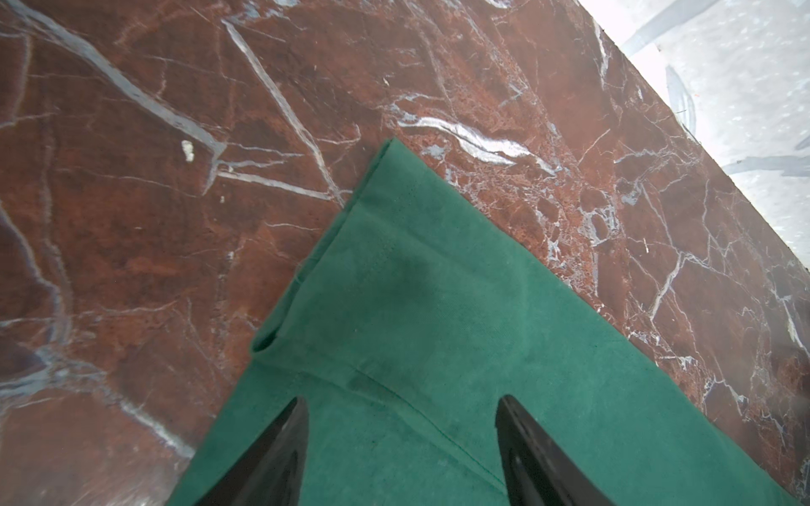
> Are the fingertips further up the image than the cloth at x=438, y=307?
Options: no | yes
no
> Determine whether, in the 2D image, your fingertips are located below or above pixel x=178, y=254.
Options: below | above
below
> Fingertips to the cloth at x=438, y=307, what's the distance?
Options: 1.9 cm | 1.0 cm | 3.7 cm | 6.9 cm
6.9 cm
